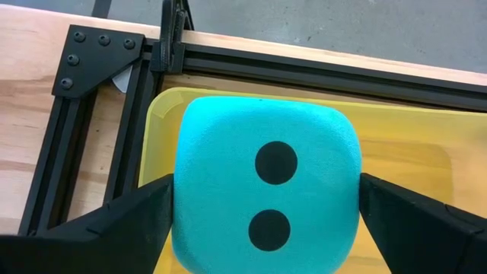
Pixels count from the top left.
> What is the depth gap between the gripper fingertips and the translucent yellow tray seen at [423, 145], along the approach direction only (centimeters)?
About 10.5cm.
> What's the left-right separation from the fingertips to the translucent yellow tray (centimeters)?
14.7cm to the right.
